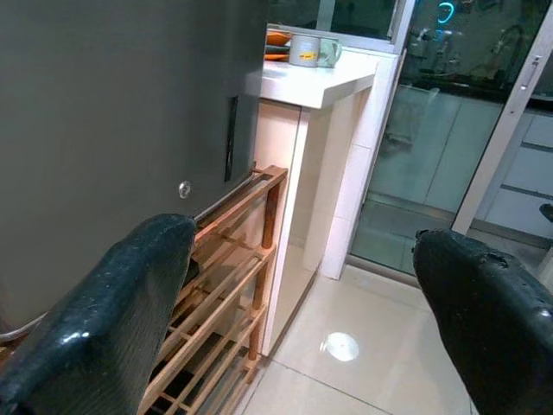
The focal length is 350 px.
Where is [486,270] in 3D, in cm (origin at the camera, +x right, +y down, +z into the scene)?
(4.4, 1.4, 7.1)

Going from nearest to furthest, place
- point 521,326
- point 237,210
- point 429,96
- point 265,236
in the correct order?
point 521,326
point 237,210
point 265,236
point 429,96

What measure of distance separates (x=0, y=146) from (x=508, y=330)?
10.74 inches

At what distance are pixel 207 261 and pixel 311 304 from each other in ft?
2.090

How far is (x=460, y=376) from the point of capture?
0.081 m

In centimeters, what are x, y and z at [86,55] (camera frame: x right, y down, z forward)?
(-13.7, -10.7, 25.1)

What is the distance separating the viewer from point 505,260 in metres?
0.072

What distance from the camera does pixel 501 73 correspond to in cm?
105.5

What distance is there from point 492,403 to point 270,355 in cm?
102.7

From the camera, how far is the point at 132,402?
0.226 ft

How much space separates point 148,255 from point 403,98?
4.170 feet

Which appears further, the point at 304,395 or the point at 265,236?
the point at 304,395

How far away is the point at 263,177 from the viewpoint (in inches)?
25.40

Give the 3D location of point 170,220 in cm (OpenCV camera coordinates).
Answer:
(-2.7, 0.4, 8.9)

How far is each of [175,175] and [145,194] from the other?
1.92 inches

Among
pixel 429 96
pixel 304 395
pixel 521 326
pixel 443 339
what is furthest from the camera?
pixel 429 96

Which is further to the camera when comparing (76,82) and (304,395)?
(304,395)

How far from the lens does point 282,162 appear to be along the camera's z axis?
68.5cm

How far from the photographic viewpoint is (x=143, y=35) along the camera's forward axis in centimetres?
29.3

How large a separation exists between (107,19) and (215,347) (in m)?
0.626

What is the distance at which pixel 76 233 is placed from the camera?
0.287 m

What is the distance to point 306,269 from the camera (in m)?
1.071
